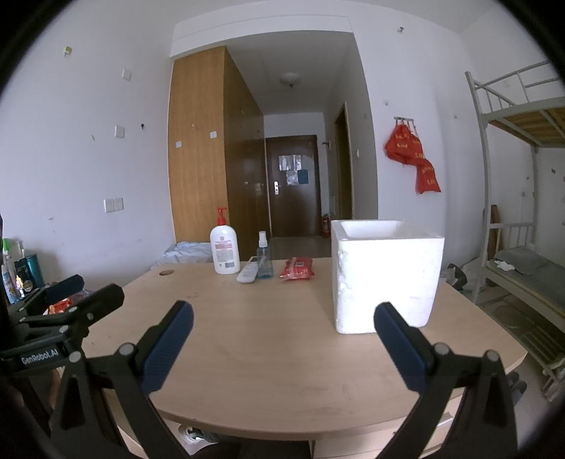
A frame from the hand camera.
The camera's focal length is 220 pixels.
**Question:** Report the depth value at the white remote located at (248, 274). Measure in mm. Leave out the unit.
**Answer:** 572

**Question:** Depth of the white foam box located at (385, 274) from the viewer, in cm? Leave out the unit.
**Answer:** 27.9

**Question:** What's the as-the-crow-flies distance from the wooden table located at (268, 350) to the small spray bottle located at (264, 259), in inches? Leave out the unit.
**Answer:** 11.5

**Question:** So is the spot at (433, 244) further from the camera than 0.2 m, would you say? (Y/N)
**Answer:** Y

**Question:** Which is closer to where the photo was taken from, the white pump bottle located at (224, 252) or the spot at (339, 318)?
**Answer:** spot at (339, 318)

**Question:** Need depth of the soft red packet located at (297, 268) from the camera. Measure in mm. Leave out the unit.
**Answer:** 544

